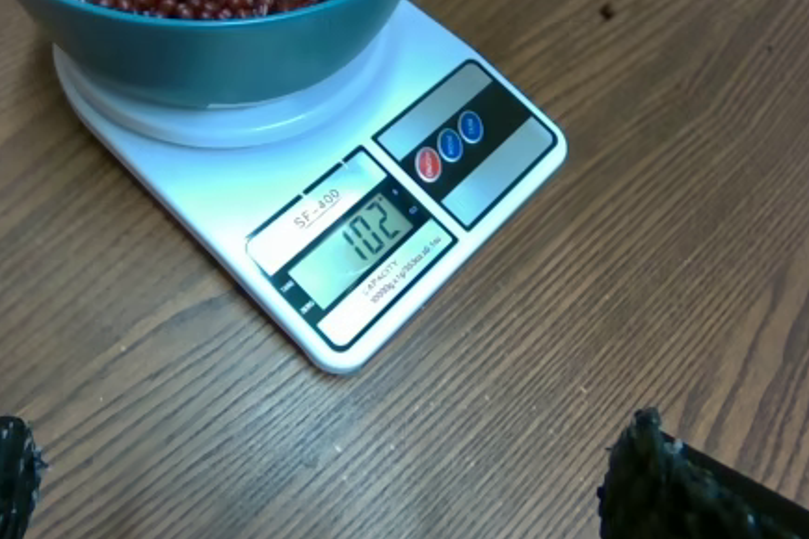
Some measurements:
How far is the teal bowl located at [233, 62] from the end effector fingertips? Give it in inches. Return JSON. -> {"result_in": 5.1}
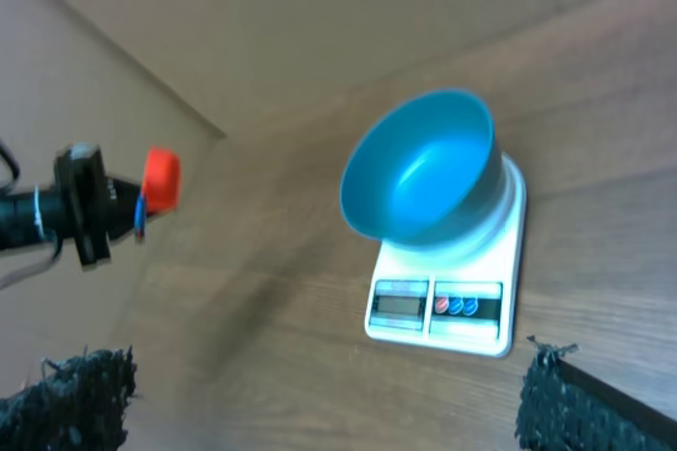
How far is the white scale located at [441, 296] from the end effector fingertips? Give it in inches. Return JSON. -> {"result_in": 12.3}
